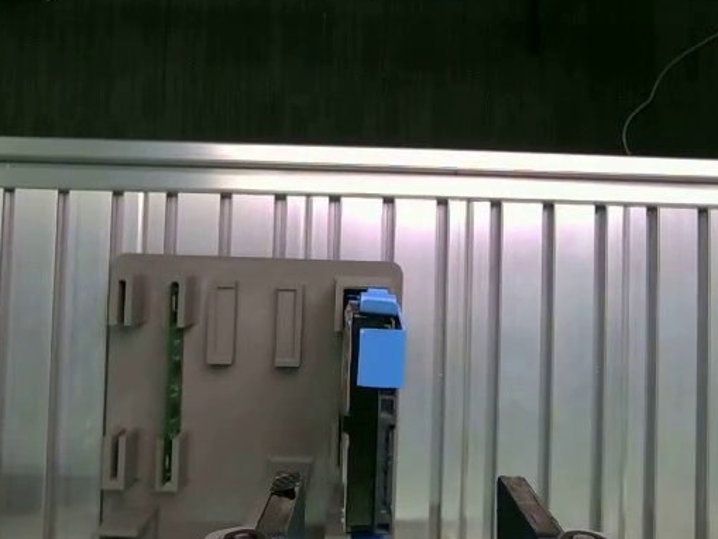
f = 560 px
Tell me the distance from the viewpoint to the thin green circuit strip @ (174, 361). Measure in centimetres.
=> Roughly 38.1 cm from the viewpoint.
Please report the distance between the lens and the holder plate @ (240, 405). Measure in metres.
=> It's roughly 0.398 m from the lens.
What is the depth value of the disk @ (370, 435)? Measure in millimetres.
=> Estimated at 254 mm.
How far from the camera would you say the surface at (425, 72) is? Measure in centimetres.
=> Approximately 122.0 cm.
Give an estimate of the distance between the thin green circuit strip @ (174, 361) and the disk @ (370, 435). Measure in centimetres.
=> I'd say 18.3 cm.
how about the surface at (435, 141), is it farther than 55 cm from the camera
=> Yep
